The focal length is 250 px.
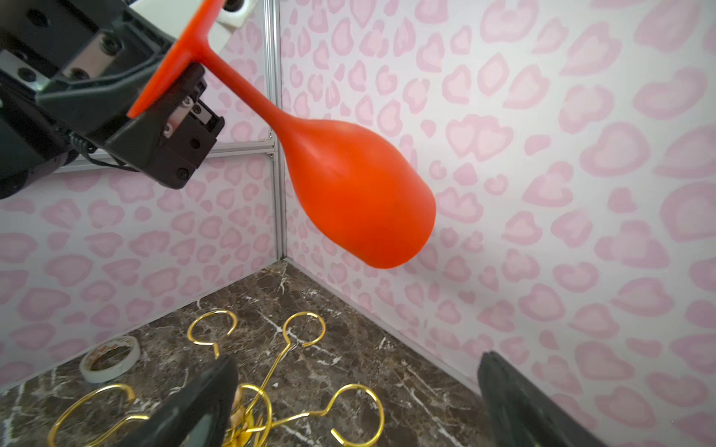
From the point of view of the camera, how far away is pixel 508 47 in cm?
41.5

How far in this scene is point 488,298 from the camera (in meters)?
0.533

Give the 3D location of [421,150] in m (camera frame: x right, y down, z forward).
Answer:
(0.145, -0.152, 0.548)

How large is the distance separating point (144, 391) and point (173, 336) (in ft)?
0.427

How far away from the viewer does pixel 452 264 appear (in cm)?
56.7

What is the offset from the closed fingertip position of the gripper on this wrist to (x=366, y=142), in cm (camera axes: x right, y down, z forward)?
(0.7, -9.6, 5.3)

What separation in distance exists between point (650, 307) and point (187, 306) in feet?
3.247

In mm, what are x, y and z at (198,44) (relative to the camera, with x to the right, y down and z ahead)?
(-60, -64, 95)

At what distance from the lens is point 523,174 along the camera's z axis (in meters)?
0.443

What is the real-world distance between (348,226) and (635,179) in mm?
462

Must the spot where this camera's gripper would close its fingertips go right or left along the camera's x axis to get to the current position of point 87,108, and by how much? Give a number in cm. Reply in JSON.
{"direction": "left", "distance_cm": 12.6}

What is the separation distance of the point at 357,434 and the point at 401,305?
29.7 centimetres

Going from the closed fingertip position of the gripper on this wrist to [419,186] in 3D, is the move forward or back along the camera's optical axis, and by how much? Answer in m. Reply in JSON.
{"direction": "forward", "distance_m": 0.069}

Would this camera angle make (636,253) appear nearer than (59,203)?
Yes

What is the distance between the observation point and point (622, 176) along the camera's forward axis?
0.366 metres

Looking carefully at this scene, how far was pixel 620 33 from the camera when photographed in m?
0.337

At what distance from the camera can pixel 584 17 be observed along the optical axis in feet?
1.160

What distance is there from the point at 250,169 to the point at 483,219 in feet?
2.254

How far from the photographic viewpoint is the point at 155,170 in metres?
0.160

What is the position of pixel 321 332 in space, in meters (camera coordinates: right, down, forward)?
(-0.093, 0.271, 0.672)

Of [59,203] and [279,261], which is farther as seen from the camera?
[279,261]

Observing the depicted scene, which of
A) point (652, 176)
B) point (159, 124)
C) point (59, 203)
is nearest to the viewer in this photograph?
point (159, 124)

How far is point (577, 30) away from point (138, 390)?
968 mm

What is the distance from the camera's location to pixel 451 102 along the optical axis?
0.488m

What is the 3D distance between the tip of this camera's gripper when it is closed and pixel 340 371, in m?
0.555

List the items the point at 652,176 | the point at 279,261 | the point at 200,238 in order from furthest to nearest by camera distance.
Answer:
the point at 279,261 → the point at 200,238 → the point at 652,176
